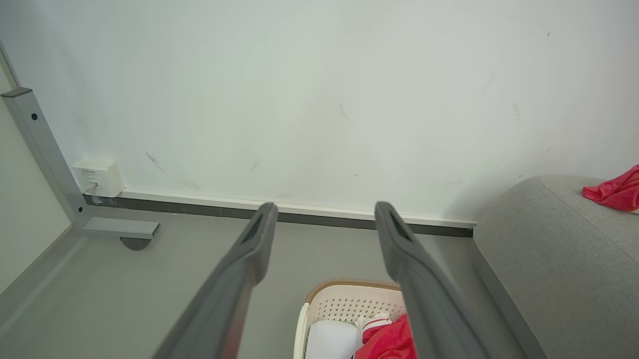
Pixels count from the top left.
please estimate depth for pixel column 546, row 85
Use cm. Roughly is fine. 56 cm
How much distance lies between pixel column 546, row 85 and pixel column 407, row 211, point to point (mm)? 464 mm
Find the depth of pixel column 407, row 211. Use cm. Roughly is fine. 78 cm
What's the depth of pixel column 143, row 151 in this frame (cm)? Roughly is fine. 63 cm
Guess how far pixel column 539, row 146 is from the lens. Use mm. 653 mm
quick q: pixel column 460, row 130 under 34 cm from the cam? No
